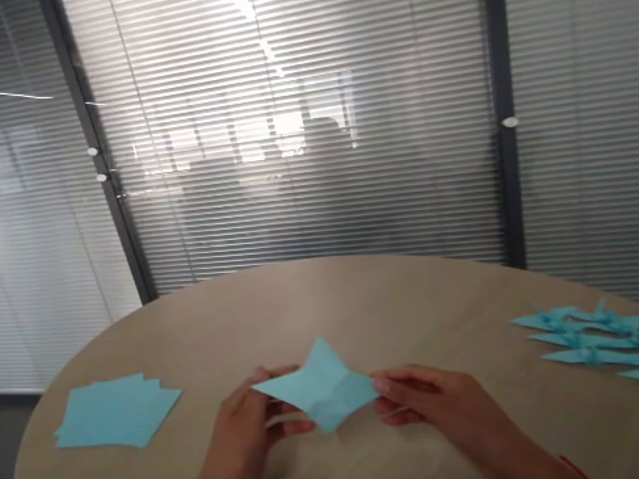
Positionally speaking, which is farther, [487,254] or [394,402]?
[487,254]

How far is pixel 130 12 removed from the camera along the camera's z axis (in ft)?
3.188

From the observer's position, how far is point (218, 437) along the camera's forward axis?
367 millimetres

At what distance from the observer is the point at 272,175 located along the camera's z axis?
1.227 meters

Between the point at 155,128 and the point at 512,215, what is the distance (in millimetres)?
1047

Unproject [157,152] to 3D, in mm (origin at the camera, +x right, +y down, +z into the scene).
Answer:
(-487, -347, 1170)

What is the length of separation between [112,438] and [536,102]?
1272 millimetres

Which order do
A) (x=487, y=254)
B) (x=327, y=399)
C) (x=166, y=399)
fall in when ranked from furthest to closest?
1. (x=487, y=254)
2. (x=166, y=399)
3. (x=327, y=399)

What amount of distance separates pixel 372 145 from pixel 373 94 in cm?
18.5

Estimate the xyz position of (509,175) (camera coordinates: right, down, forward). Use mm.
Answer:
(476, -227, 1198)

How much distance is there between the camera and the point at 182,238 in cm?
132.7

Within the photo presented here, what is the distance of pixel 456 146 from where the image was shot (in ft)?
3.922

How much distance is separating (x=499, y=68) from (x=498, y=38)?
8.7cm

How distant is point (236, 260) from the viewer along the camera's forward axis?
1.337m

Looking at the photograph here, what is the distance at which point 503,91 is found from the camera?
3.621 ft

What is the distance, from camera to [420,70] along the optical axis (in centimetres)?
113.7

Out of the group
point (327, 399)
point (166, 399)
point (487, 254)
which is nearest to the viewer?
point (327, 399)

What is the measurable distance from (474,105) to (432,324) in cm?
79.9

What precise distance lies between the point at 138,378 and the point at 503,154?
3.581 feet

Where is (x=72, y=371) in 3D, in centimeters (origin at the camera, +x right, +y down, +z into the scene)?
(-37.6, 26.9, 60.8)

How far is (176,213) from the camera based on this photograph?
1306mm

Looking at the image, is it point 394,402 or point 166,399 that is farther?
point 166,399

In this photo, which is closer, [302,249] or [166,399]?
[166,399]
